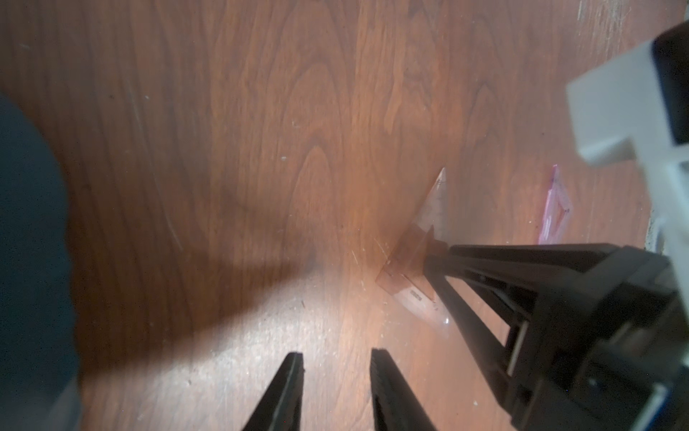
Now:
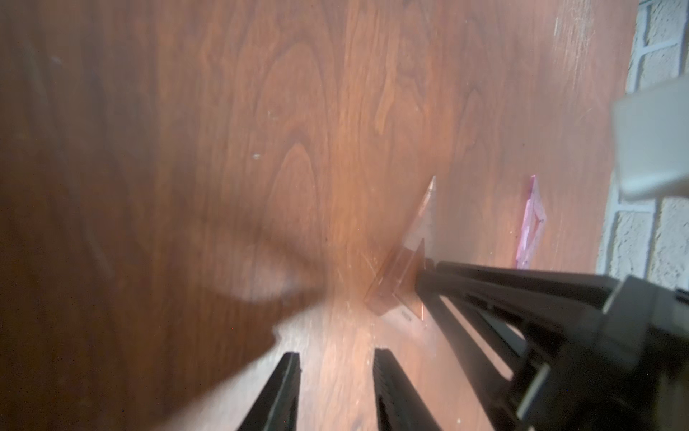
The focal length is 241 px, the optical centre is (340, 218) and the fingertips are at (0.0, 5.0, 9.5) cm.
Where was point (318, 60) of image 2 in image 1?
[332, 75]
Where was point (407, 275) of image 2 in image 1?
[416, 259]
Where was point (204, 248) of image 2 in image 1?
[245, 231]
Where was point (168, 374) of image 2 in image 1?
[220, 327]
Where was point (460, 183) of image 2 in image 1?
[471, 174]
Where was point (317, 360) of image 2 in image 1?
[336, 329]
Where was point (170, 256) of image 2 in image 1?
[221, 236]
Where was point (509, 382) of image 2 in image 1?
[503, 347]
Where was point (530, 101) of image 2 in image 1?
[549, 90]
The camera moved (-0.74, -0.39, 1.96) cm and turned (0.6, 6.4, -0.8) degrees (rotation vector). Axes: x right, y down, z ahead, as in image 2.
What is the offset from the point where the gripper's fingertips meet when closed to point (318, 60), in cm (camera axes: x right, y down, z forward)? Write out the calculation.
Same point in image 1: (332, 75)
Lens distortion: small
With the camera's turn undone = (332, 75) rotated by (-0.6, -6.4, 0.8) degrees = (307, 77)
Shift in y = 77 − 60 = 17 px
Pixels from centre = 77 − 218 = -141 px
Depth = (focal length × move down − pixels from centre × move ahead) ÷ shift = (241 × (-0.39) − (-141) × 1.96) ÷ 17 = (-93.99 − (-276.36)) ÷ 17 = 182.37 ÷ 17 = 10.7 cm
Right of the camera ≈ -1.0 cm
Down from the camera ≈ -6.5 cm
From the fingertips = (right, down, depth) − fingertips = (-1.0, -6.5, 10.7) − (0.0, 5.0, 9.5) = (-1.0, -11.5, 1.2) cm
Would the fingertips close on that exact spot? no
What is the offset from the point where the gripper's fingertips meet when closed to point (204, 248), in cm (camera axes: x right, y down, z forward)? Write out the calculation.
Same point in image 1: (245, 231)
Lens distortion: small
With the camera's turn undone = (245, 231) rotated by (-0.6, -6.4, 0.8) degrees = (212, 233)
Shift in y = 233 − 248 = -15 px
Pixels from centre = 233 − 218 = 15 px
Depth = (focal length × move down − pixels from centre × move ahead) ÷ shift = (241 × (-0.39) − 15 × 1.96) ÷ (-15) = (-93.99 − 29.4) ÷ (-15) = -123.39 ÷ (-15) = 8.2 cm
Right of the camera = (x − centre x) × depth ÷ focal length = (204 − 340) × 8.2 ÷ 241 = -4.6 cm
Down from the camera = (y − centre y) × depth ÷ focal length = (248 − 218) × 8.2 ÷ 241 = 1.0 cm
From the fingertips = (right, down, depth) − fingertips = (-4.6, 1.0, 8.2) − (0.0, 5.0, 9.5) = (-4.6, -4.0, -1.3) cm
Would the fingertips close on that exact spot? no
